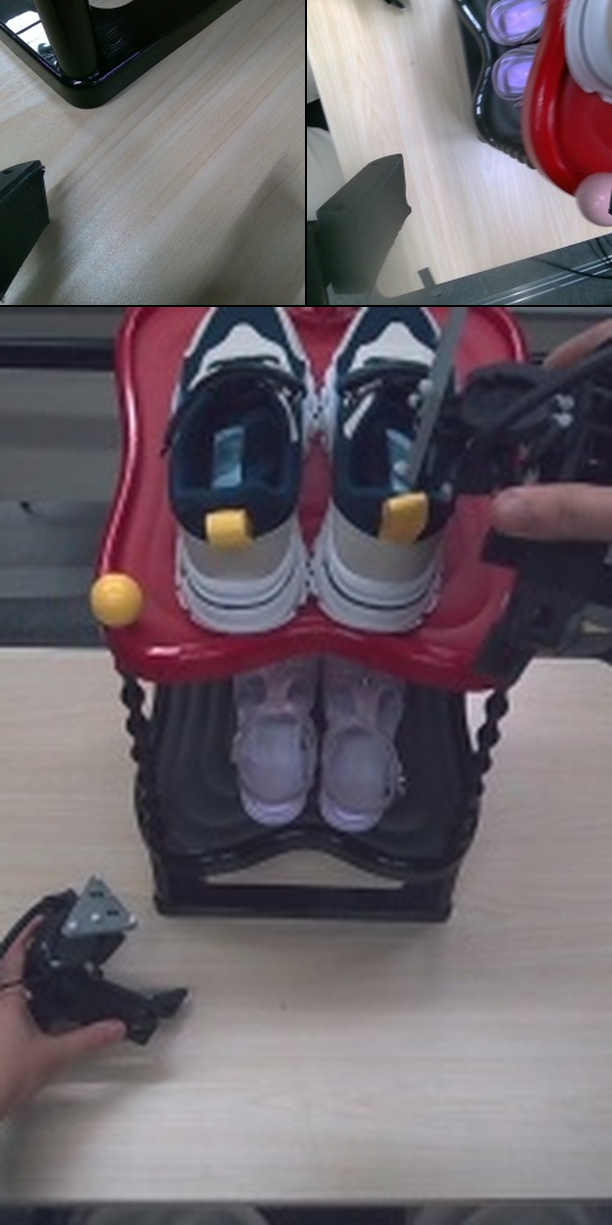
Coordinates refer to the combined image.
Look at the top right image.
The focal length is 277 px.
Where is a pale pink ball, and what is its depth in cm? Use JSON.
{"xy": [596, 197], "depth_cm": 15.1}
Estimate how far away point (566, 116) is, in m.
0.176
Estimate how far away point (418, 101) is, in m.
0.457
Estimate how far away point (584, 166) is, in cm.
18.1
